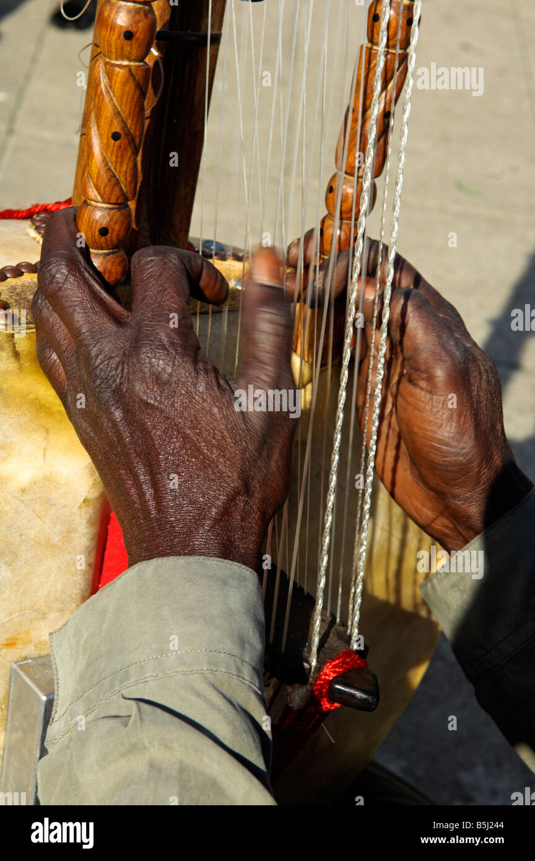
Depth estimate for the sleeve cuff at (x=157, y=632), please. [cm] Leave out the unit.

61.7

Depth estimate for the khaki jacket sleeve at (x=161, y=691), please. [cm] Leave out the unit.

60.5

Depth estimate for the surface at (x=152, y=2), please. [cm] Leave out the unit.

69.9

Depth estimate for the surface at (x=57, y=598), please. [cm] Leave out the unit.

77.9

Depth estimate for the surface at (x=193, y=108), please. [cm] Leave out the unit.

84.8

